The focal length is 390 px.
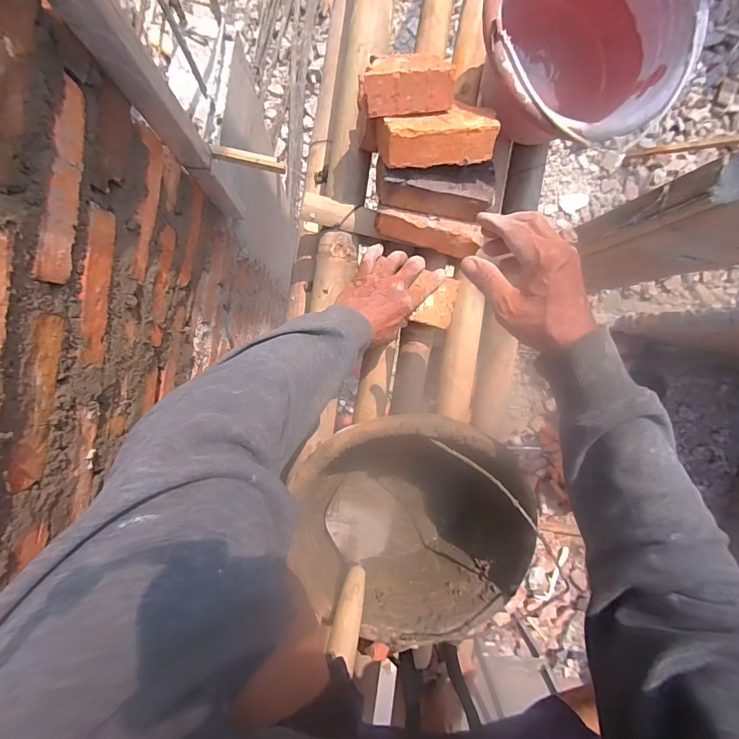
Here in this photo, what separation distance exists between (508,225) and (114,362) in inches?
15.99

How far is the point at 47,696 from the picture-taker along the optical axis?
0.12 metres

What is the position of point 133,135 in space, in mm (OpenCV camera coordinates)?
(-228, -226, 377)

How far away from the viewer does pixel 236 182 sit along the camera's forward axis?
2.330 ft

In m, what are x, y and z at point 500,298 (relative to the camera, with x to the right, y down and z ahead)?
(0.115, -0.063, 0.343)

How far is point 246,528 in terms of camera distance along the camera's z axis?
210mm

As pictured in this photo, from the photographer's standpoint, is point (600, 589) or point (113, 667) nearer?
point (113, 667)

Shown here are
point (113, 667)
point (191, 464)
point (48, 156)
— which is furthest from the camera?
point (48, 156)

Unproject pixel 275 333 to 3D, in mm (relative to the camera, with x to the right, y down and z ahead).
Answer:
(-87, -34, 360)

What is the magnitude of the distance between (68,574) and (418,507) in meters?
0.47

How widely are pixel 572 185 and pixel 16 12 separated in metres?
2.64

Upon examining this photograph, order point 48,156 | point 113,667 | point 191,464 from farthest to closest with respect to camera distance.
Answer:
point 48,156 > point 191,464 > point 113,667

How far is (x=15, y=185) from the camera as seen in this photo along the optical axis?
25.9cm

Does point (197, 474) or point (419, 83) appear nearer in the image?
point (197, 474)

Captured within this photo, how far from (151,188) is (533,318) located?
0.41m

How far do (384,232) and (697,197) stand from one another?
0.63 metres

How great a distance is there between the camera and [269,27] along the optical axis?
2025mm

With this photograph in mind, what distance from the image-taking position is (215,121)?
583mm

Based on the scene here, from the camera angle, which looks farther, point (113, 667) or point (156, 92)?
point (156, 92)

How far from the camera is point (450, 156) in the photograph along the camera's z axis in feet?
1.50

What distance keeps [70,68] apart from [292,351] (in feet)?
0.88

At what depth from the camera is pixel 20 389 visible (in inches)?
11.27

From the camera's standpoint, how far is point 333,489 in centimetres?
53.2
